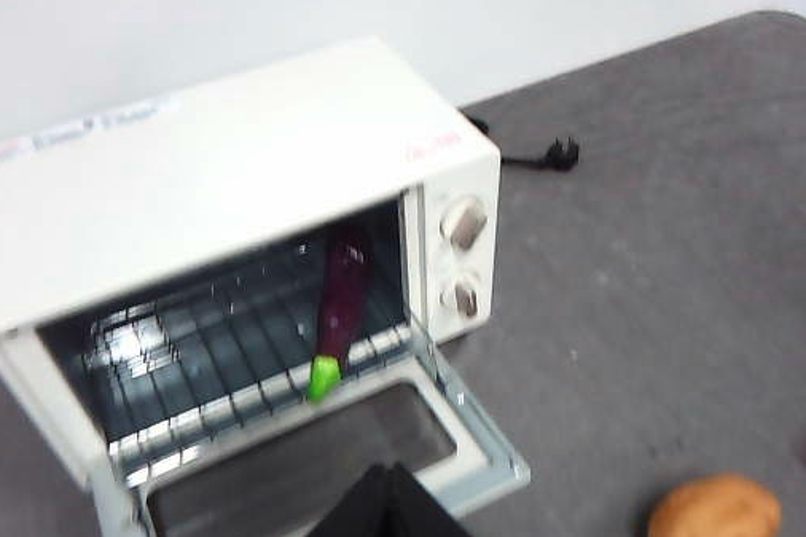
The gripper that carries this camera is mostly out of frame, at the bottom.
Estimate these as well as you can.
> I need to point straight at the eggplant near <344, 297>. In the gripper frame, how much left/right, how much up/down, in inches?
1 inch left, 4 inches down
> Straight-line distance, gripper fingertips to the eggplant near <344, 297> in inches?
17 inches
